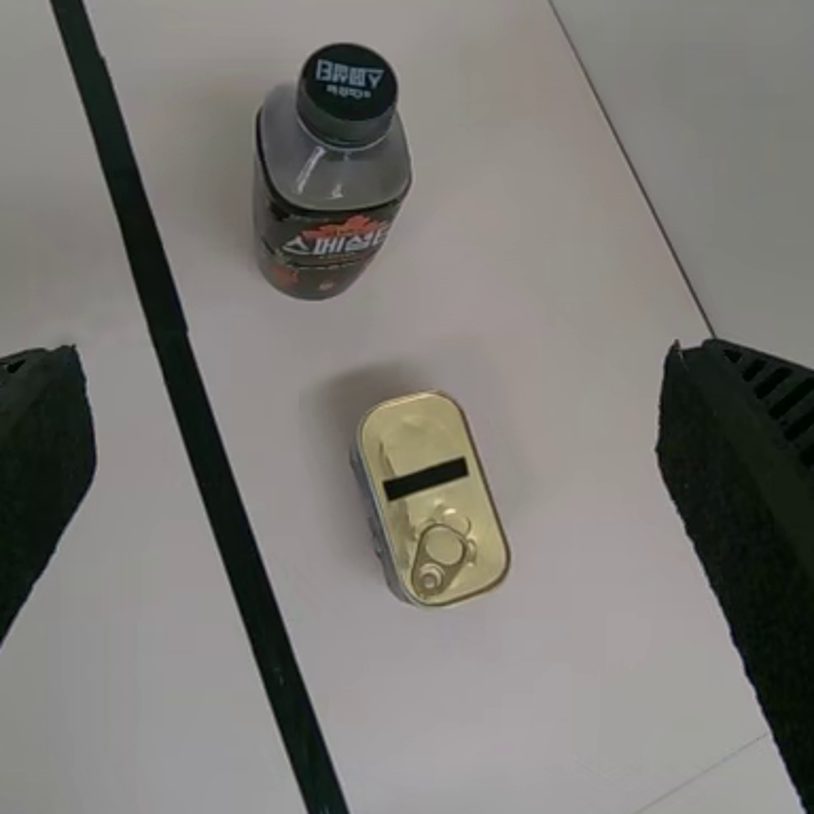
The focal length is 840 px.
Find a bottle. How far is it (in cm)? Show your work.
Pixel: (333, 160)
Edge pixels: (257, 171), (410, 171)
Span in the image = 410 − 257 = 153 px
Actual span ≈ 6.7 cm
Distance = focal length × actual span ÷ span in the image = 840 × 6.7 ÷ 153 = 36.8 cm
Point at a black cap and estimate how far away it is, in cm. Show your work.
Pixel: (346, 81)
Edge pixels: (297, 95), (397, 95)
Span in the image = 397 − 297 = 100 px
Actual span ≈ 3.9 cm
Distance = focal length × actual span ÷ span in the image = 840 × 3.9 ÷ 100 = 32.8 cm
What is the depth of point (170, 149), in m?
0.48
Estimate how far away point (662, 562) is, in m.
0.47
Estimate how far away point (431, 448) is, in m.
0.41
